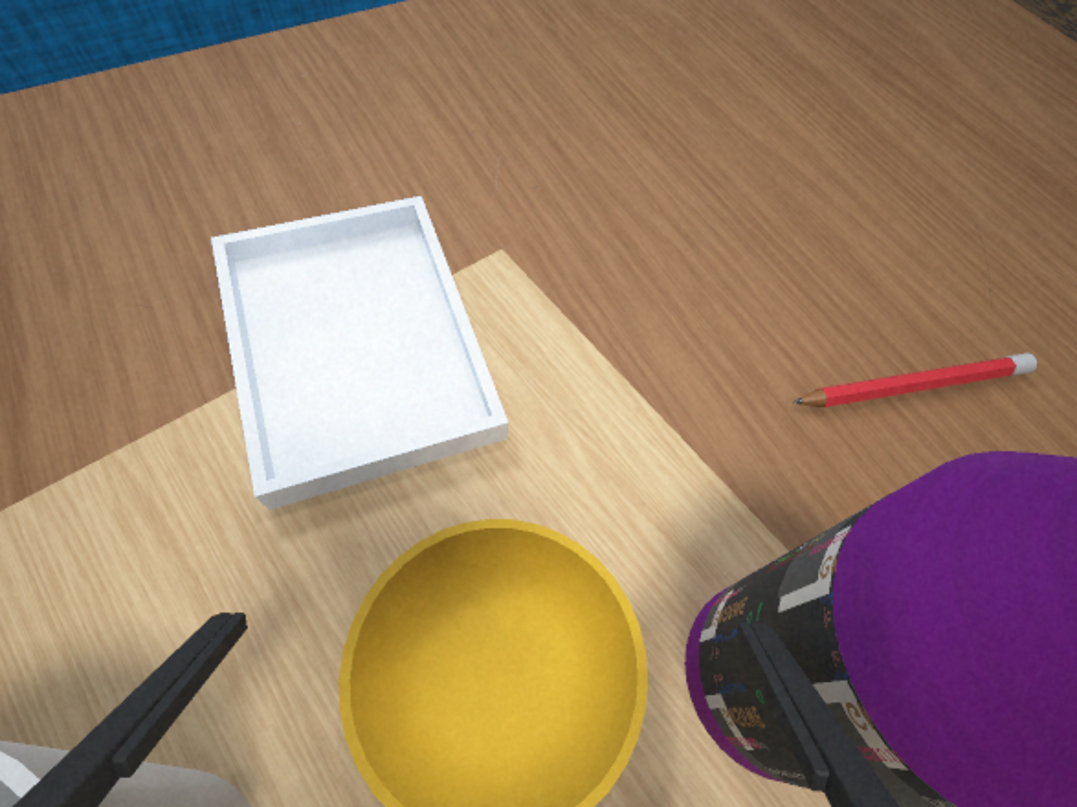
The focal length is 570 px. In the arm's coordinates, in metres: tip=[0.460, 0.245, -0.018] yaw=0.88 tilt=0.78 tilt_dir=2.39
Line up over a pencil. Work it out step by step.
Pencil: at (920, 380)
Where the gripper would land if it went straight down: (494, 655)
Gap right in the image ≈ 0.170 m
Gap up in the image ≈ 0.111 m
Image right, in the arm's axes = (cos(yaw), sin(yaw)) = (cos(0.88), sin(0.88)) = (0.637, 0.771)
Image up, in the arm's axes = (-sin(yaw), cos(yaw)) = (-0.771, 0.637)
Move = gap right × image right + gap up × image up = 0.170 × (0.637, 0.771) + 0.111 × (-0.771, 0.637) = (0.023, 0.202) m
New position = tip + move = (0.460, 0.245) + (0.023, 0.202) = (0.483, 0.447) m
Length of the move = √(0.023² + 0.202²) = 0.203 m
Lined up to begin with (within 0.02 m)? 0.203 ≥ 0.02, so no
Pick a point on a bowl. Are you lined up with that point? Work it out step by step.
Bowl: at (492, 685)
Where the gripper would land if it went straight down: (494, 655)
Gap right in the image ≈ -0.001 m
Gap up in the image ≈ -0.008 m
Image right, in the arm's axes = (cos(yaw), sin(yaw)) = (cos(0.88), sin(0.88)) = (0.637, 0.771)
Image up, in the arm's axes = (-sin(yaw), cos(yaw)) = (-0.771, 0.637)
Move = gap right × image right + gap up × image up = -0.001 × (0.637, 0.771) + (-0.008) × (-0.771, 0.637) = (0.006, -0.006) m
New position = tip + move = (0.460, 0.245) + (0.006, -0.006) = (0.466, 0.239) m
Length of the move = √(0.006² + (-0.006)²) = 0.008 m
Lined up (within 0.02 m)? 0.008 < 0.02, so yes
